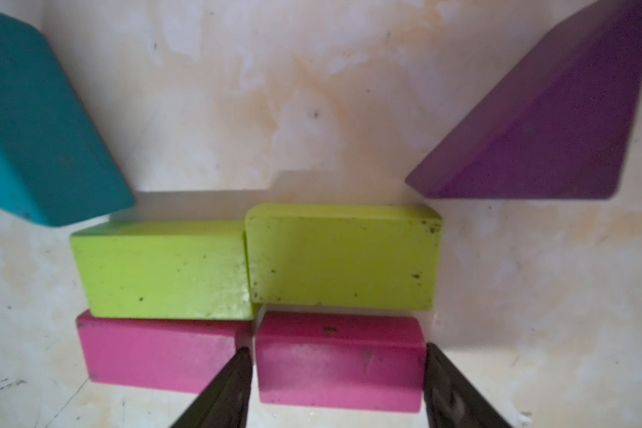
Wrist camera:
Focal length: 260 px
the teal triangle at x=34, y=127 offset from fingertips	Left by 8.1 cm, then up by 7.8 cm, then forward by 0.9 cm.
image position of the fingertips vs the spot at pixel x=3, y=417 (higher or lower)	Higher.
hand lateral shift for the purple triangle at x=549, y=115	Right by 4.6 cm.
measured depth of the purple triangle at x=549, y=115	5.4 cm.
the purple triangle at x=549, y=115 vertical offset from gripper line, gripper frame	Up by 8.2 cm.
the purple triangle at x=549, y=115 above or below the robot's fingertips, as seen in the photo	Above.
